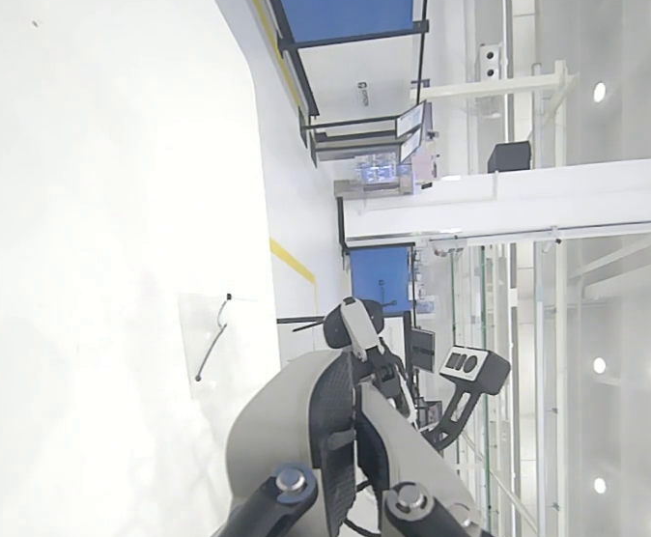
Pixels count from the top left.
depth from camera for the spot at (260, 313) Answer: ~0.6 m
Is the spot at (376, 128) less than 1.6 m from the camera? Reply YES or NO. Answer: NO
Estimate depth: the spot at (363, 203). Answer: ~3.5 m
From this vantage point, how far off is the spot at (642, 438)? Answer: ~3.0 m
How far is the spot at (506, 291) from me, looking through this camera? Answer: ~4.6 m
